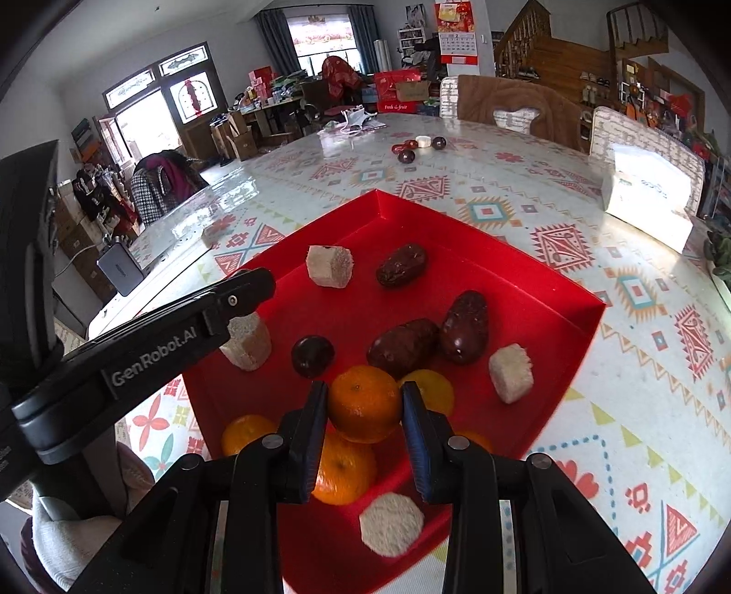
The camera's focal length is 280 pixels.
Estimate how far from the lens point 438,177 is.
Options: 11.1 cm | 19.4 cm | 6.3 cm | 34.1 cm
34.1 cm
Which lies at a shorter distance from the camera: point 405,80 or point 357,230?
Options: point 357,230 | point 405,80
point 357,230
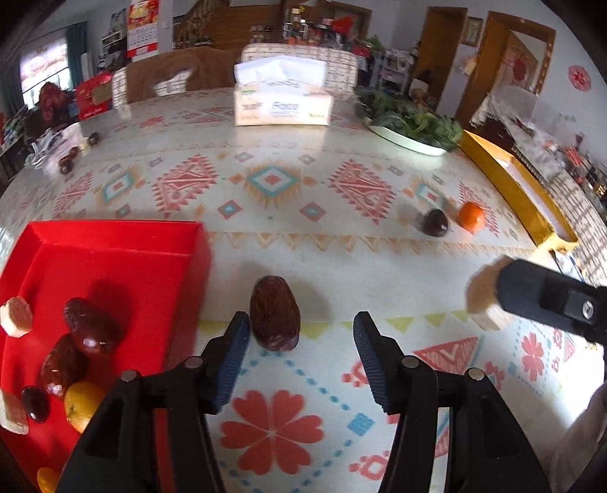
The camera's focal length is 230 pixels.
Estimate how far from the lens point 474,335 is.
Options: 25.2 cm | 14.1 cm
14.1 cm
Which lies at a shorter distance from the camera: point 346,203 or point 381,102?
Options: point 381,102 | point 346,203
point 346,203
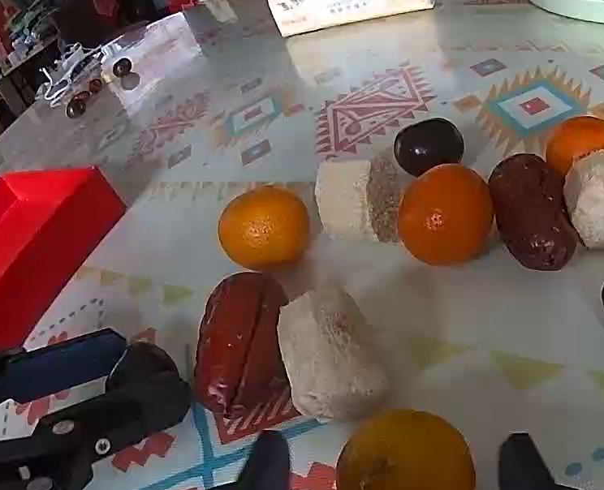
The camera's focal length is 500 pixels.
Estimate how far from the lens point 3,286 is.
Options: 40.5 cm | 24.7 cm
24.7 cm
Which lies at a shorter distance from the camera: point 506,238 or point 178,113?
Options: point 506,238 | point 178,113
point 506,238
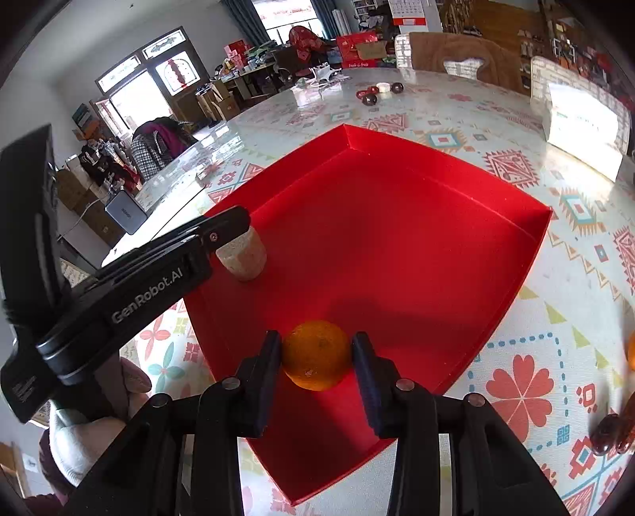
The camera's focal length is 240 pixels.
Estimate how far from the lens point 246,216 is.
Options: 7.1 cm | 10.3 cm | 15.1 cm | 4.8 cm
15.1 cm
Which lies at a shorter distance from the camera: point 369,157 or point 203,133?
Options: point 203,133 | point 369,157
point 369,157
